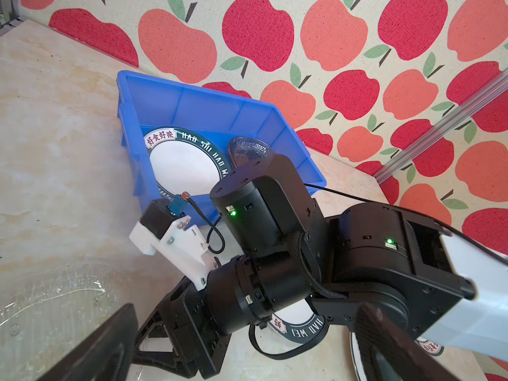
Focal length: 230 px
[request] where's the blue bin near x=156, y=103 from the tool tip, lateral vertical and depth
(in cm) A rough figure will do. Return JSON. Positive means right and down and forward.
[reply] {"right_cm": -16, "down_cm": -3, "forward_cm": 37}
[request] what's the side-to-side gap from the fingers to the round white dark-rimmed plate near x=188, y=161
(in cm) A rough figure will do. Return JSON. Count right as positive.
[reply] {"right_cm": -11}
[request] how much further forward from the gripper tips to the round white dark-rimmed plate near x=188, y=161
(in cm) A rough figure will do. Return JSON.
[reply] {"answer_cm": 34}
